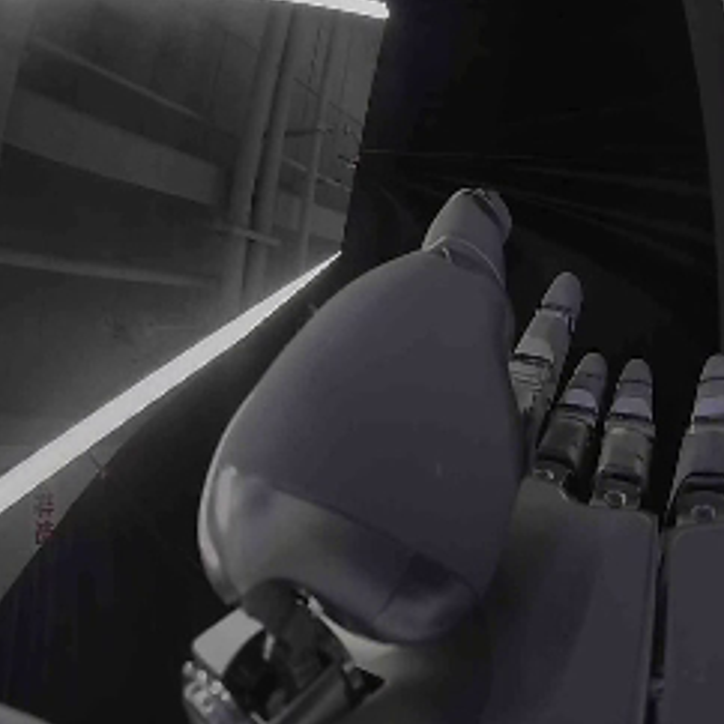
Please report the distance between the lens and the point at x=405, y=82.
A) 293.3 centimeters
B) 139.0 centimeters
B) 139.0 centimeters
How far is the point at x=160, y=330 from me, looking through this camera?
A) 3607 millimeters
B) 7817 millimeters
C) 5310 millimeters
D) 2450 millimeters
D) 2450 millimeters
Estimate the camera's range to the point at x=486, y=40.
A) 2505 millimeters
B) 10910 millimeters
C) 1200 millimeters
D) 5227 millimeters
C) 1200 millimeters
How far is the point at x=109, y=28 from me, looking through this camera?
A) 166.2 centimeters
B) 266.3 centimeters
A) 166.2 centimeters
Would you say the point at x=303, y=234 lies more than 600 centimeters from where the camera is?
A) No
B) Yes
A) No
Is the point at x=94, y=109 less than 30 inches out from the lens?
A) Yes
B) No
B) No
